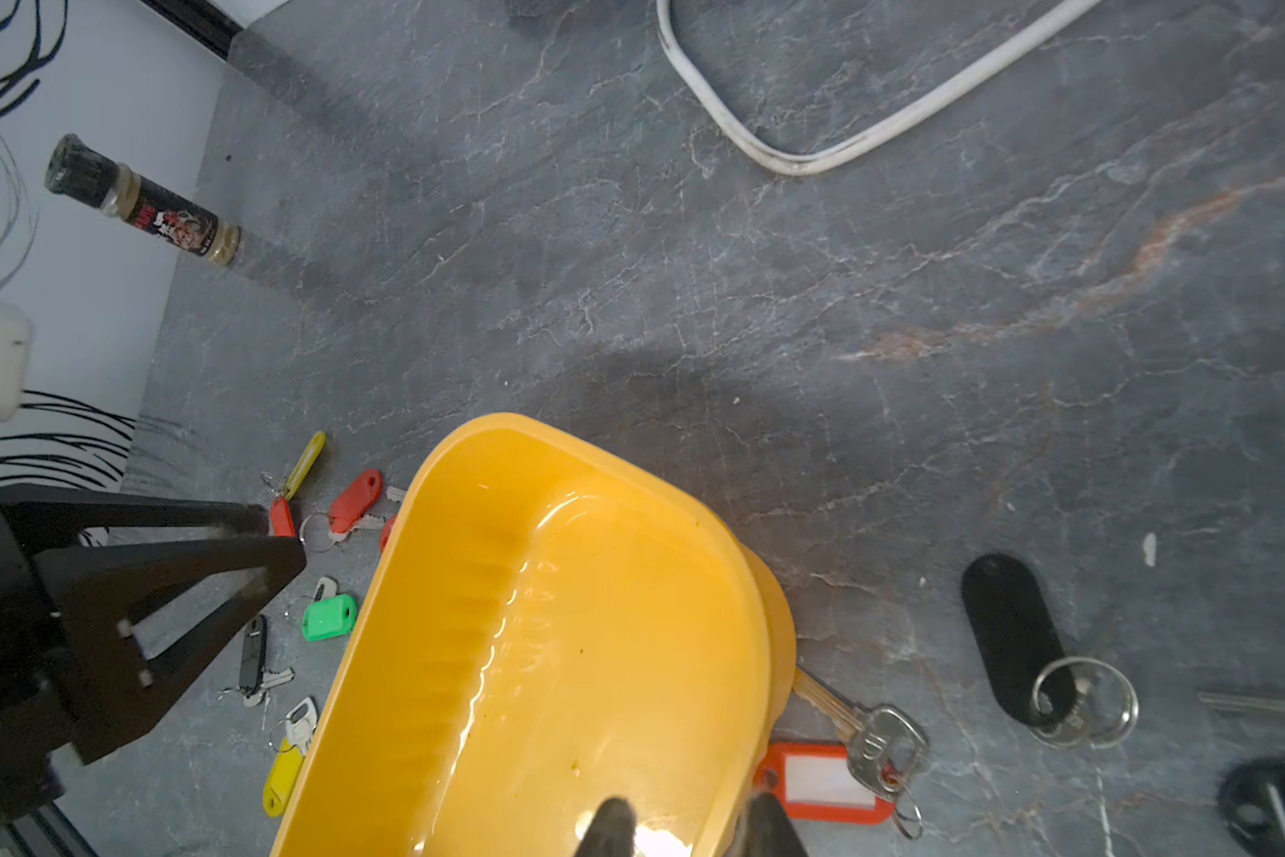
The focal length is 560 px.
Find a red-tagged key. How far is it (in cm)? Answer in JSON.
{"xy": [361, 495], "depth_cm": 34.1}
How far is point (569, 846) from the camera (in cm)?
23.5
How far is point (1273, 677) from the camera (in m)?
0.15
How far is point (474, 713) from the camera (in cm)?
27.0
